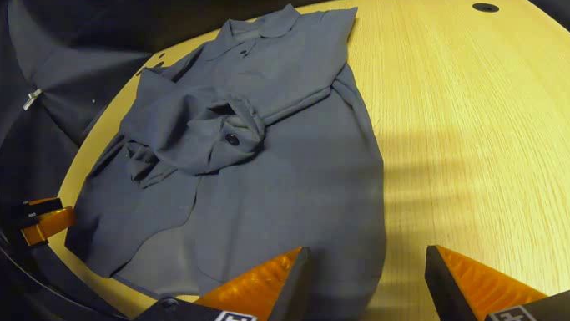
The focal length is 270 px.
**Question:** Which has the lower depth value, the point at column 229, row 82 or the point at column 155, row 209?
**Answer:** The point at column 155, row 209.

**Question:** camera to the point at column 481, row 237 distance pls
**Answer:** Around 15.3 centimeters.

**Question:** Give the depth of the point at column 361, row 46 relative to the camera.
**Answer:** Around 36.1 centimeters.

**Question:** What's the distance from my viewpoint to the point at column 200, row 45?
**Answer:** Around 60.0 centimeters.

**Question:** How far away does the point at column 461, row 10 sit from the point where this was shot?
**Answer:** Around 33.8 centimeters.

